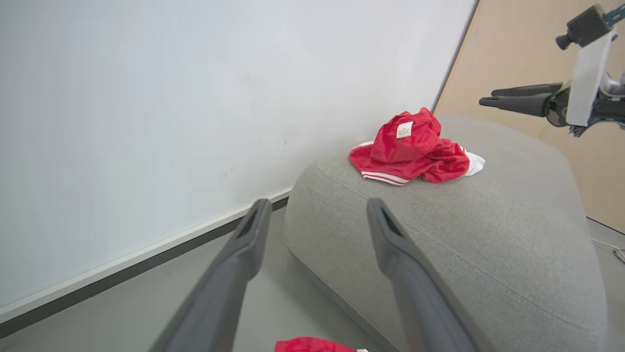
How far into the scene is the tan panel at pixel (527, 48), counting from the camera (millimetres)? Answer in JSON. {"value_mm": 1171}
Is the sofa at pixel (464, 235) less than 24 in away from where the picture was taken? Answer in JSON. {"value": true}
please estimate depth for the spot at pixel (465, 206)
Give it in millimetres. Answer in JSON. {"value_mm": 402}
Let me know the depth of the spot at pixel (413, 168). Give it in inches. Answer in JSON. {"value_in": 16.6}
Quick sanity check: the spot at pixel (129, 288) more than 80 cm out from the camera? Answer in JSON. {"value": false}
